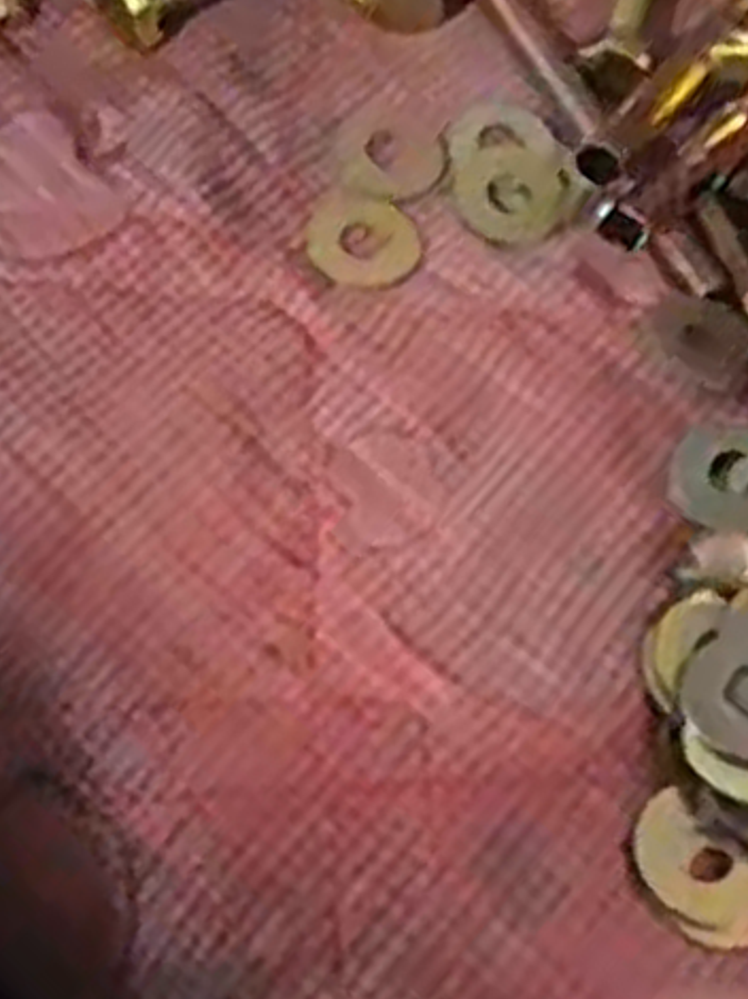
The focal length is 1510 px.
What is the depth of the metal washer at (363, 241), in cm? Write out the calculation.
Edges: (303, 240), (422, 240)
True size: about 2.6 cm
Size in the image = 422 - 303 = 119 px
Distance = focal length * true size / size in the image = 1510 * 2.6 / 119 = 33.0 cm
